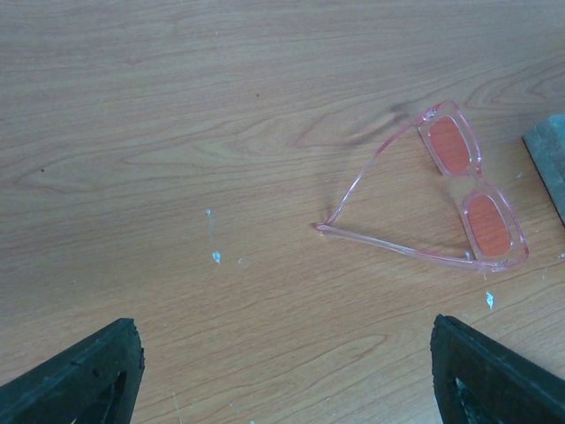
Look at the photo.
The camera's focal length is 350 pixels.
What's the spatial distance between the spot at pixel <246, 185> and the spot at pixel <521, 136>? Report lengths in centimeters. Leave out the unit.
29.7
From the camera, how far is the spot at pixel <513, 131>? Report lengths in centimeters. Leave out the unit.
35.7
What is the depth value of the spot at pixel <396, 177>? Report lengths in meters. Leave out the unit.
0.303
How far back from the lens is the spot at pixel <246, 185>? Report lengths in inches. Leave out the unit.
10.6
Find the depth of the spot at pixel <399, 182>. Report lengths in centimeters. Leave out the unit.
30.1
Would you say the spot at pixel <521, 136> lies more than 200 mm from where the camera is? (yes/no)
yes
